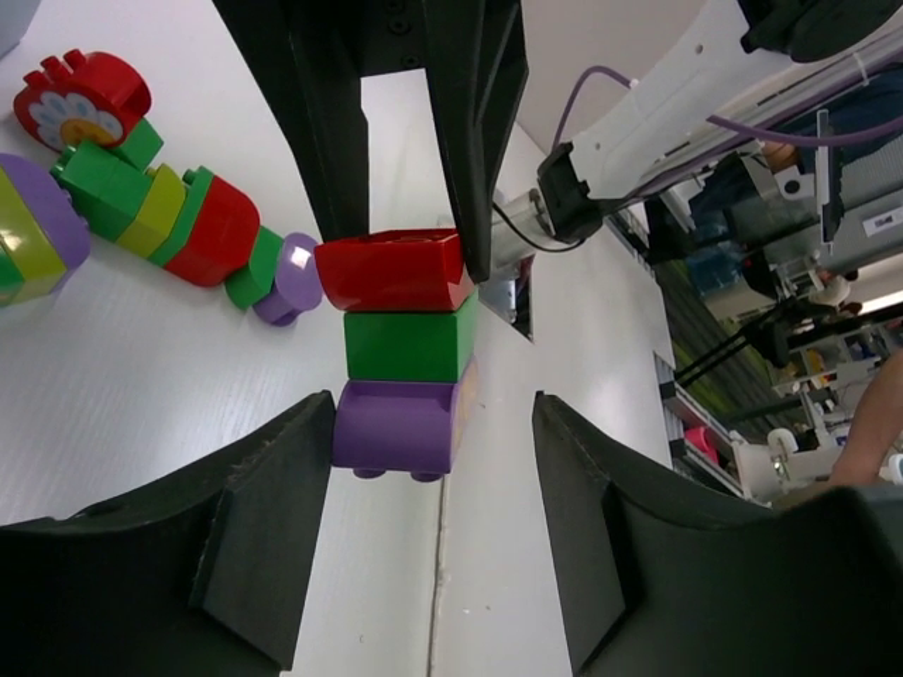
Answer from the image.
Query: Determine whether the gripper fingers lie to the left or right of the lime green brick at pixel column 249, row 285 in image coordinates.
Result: right
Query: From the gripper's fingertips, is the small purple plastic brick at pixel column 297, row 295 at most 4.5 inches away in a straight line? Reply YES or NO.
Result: NO
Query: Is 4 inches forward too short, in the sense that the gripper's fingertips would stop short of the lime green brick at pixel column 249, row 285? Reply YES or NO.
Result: YES
